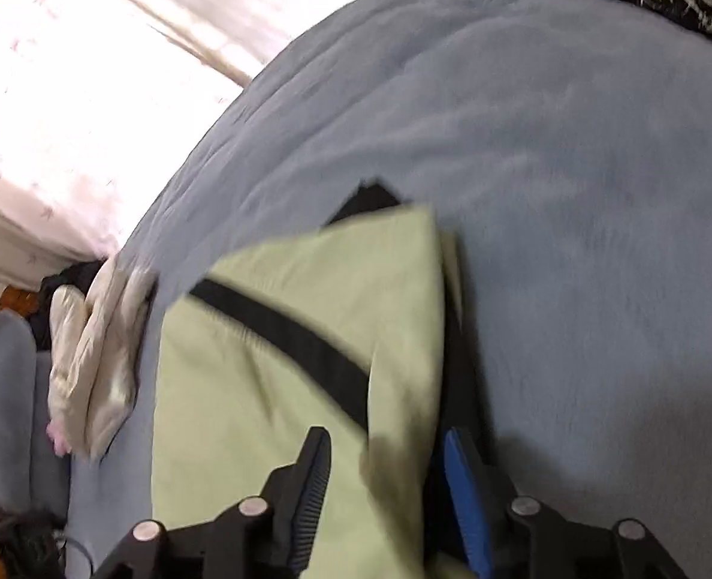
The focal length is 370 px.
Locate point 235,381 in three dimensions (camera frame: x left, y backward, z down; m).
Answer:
(0.078, -0.223, 0.057)

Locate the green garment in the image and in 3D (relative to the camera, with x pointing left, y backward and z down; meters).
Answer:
(278, 408), at (0.043, -0.193, 0.064)

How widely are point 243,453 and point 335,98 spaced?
17.14 inches

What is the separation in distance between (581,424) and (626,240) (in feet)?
0.28

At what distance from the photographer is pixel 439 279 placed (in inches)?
6.53

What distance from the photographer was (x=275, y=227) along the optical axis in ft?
1.21

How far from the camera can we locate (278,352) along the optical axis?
0.675 ft

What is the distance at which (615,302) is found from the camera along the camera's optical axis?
0.418 ft

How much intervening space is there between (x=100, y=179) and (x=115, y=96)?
0.34 metres

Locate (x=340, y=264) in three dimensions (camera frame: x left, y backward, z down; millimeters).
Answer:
(9, -208, -14)

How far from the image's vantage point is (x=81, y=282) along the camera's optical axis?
122.0 centimetres

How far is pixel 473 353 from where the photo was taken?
16.3 cm

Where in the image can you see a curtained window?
(87, 78)

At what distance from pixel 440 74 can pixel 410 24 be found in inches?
8.54

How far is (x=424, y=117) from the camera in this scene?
11.46 inches

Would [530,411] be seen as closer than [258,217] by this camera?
Yes

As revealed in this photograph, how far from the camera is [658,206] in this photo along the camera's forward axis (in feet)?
0.42

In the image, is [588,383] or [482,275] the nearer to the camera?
[588,383]

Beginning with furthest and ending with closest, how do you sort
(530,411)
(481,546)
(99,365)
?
(99,365) → (530,411) → (481,546)
